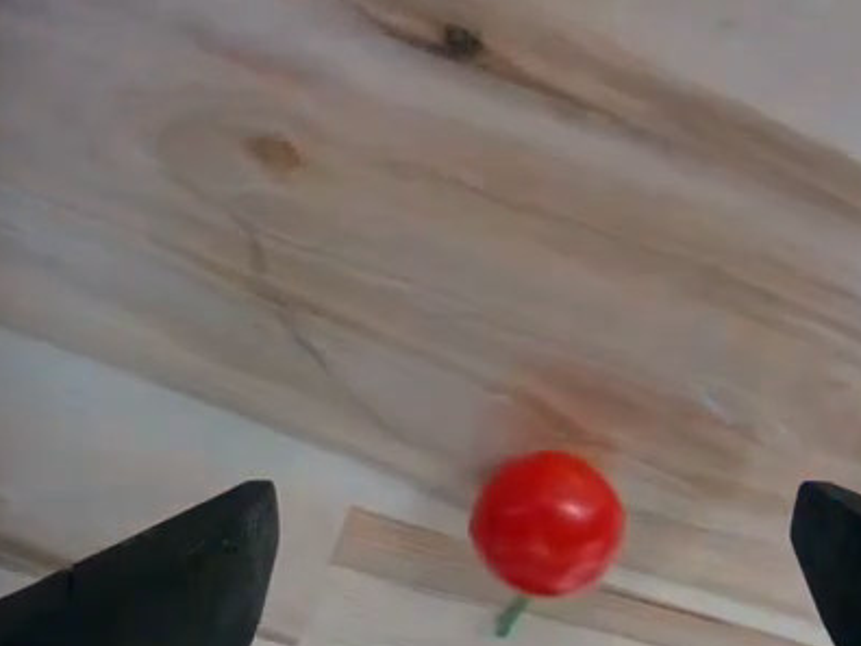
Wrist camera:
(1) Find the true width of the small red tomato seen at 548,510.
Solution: That'd be about 2.3 cm.
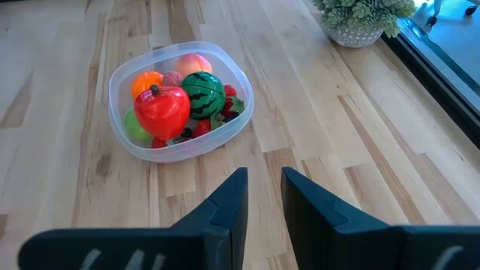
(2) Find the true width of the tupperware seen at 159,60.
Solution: That'd be about 17.3 cm.
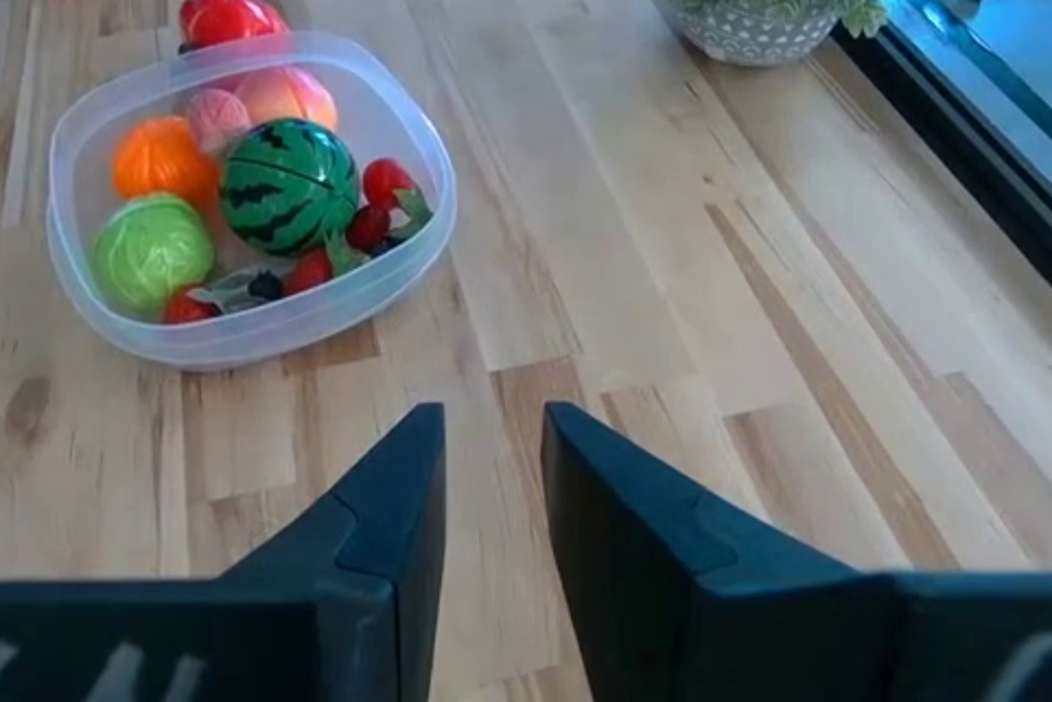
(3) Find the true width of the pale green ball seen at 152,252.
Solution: That'd be about 4.9 cm.
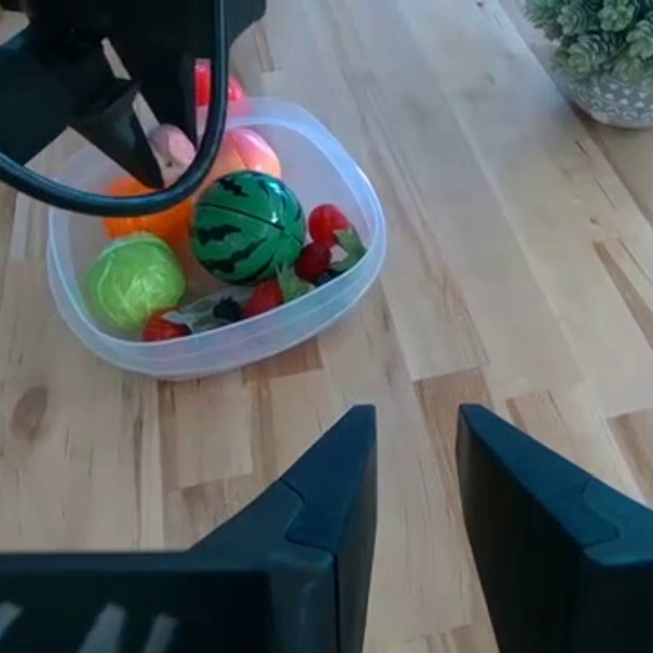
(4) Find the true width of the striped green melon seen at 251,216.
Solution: That'd be about 5.9 cm.
